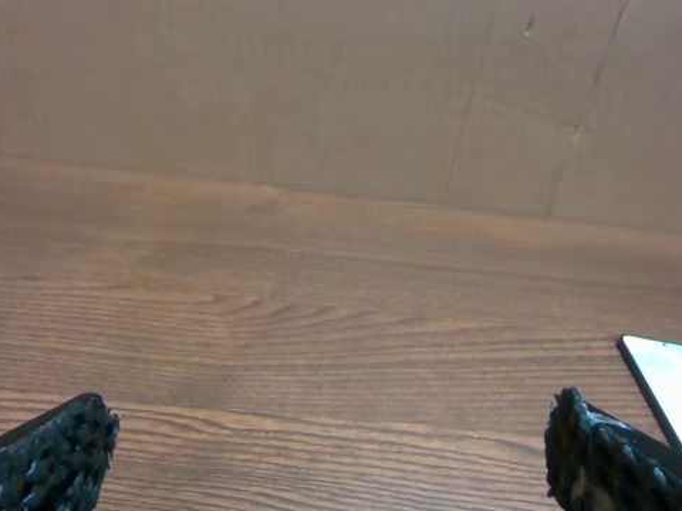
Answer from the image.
| shallower of the surface at x=287, y=352 and the tan cardboard wall at x=306, y=85 | The surface at x=287, y=352 |
| distance from the tan cardboard wall at x=306, y=85 to the surface at x=310, y=53 | 3.7 centimetres |
| camera depth of the surface at x=610, y=381 | 36.5 centimetres |
| the surface at x=152, y=297 observed depth | 38.6 centimetres |
| estimated depth of the surface at x=310, y=53 | 54.3 centimetres |
| estimated 3D distance, the surface at x=145, y=453 to the surface at x=326, y=378 | 12.5 centimetres |
| farther target (the surface at x=326, y=378, the surface at x=145, y=453) | The surface at x=326, y=378 |
